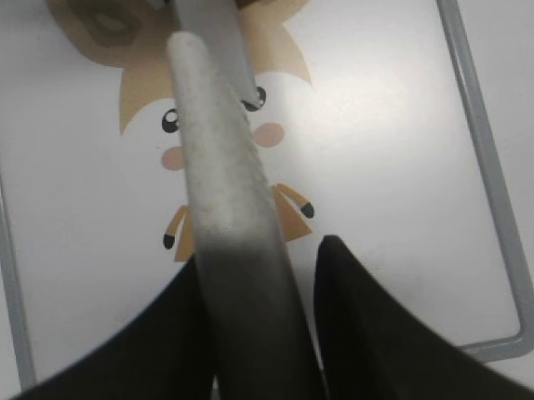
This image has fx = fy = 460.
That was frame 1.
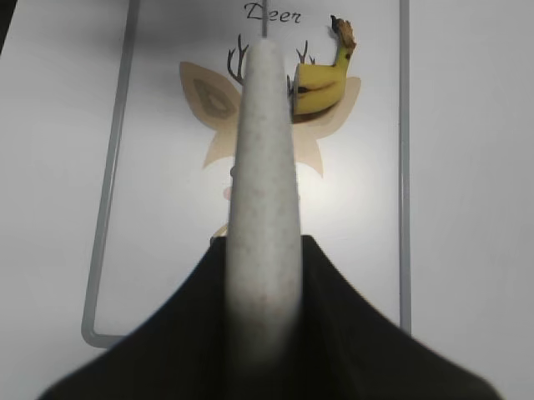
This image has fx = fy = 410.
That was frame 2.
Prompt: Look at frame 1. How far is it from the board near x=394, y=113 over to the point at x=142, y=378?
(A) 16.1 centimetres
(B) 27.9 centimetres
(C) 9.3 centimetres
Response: A

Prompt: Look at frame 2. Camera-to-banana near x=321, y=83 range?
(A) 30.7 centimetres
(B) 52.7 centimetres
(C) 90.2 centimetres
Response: A

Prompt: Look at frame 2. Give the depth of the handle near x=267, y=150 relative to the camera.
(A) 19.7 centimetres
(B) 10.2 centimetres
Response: B

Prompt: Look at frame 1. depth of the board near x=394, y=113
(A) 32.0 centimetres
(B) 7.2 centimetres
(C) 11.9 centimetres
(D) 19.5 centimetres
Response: D

